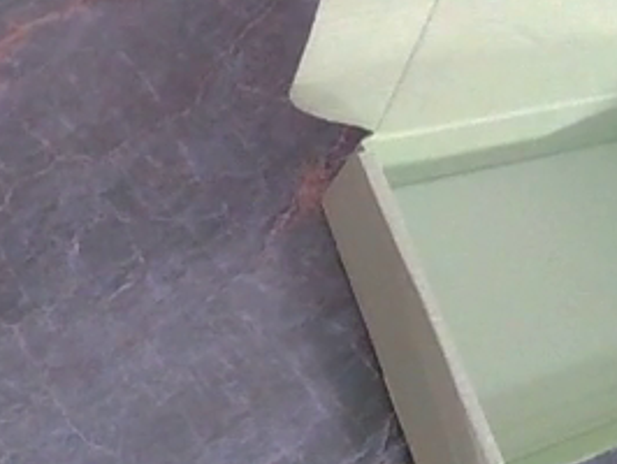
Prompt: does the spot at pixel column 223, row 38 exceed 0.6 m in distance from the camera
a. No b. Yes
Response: a.

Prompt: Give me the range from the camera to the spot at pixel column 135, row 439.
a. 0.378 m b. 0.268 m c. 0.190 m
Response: b.

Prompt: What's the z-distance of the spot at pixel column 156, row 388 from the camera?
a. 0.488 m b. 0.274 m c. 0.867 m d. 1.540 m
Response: b.

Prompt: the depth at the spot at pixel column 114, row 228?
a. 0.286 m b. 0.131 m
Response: a.

